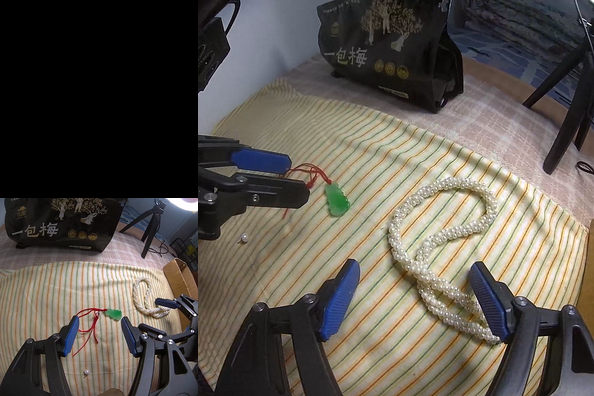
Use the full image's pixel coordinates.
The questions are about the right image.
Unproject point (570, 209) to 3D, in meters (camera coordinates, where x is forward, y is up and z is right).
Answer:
(0.127, -0.007, 0.174)

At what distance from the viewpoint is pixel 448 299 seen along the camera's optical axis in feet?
0.344

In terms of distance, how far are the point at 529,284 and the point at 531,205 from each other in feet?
0.214

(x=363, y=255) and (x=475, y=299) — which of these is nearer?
(x=475, y=299)

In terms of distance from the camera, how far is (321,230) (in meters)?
0.137

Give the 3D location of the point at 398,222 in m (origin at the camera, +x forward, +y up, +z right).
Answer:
(0.130, -0.017, 0.001)

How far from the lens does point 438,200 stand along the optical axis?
0.140m

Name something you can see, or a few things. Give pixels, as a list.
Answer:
- pearl necklace (441, 232)

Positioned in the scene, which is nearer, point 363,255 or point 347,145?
point 363,255

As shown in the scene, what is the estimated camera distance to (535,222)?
0.121 metres

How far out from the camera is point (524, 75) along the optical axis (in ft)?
0.980

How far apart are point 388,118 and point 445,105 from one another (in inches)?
2.97

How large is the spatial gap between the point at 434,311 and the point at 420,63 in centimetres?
21.2

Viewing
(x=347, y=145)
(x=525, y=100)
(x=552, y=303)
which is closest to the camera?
(x=552, y=303)

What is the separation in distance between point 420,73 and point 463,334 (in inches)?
8.90

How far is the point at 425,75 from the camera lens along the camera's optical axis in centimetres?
15.8

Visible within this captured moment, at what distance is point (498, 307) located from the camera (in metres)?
0.064

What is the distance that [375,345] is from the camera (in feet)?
0.310
